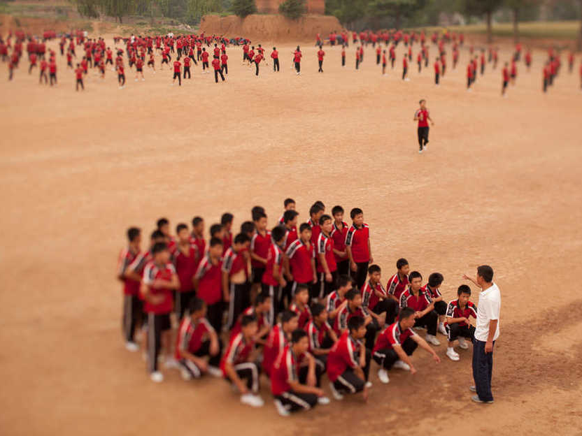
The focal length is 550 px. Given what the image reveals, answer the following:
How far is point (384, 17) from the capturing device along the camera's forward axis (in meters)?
10.7

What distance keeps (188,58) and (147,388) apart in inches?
153

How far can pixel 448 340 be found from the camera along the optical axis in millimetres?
6388

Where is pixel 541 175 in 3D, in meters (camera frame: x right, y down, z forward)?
(5.23, -0.90, 11.48)

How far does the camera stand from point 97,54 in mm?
6269

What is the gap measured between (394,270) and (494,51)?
10741 mm

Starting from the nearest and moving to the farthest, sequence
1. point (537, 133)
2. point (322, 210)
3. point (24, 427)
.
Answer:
point (24, 427) < point (322, 210) < point (537, 133)

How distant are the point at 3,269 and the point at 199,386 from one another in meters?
1.98

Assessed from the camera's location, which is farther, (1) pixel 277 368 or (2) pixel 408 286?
(2) pixel 408 286

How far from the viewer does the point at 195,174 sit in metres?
6.23

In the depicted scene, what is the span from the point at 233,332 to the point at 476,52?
1382cm

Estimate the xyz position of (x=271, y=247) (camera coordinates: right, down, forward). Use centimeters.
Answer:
(-20, 30, 569)

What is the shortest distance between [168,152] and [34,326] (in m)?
2.32

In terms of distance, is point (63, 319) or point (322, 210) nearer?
point (63, 319)

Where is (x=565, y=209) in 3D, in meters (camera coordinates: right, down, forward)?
(5.34, -0.17, 10.66)

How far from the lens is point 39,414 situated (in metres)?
4.53

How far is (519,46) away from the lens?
14925 millimetres

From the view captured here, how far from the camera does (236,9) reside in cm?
705

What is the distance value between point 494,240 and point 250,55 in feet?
16.3

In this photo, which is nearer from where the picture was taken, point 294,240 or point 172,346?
point 172,346

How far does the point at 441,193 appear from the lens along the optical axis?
959 cm

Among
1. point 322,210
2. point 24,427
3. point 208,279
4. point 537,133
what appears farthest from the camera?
point 537,133

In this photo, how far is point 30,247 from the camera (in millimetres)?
4959
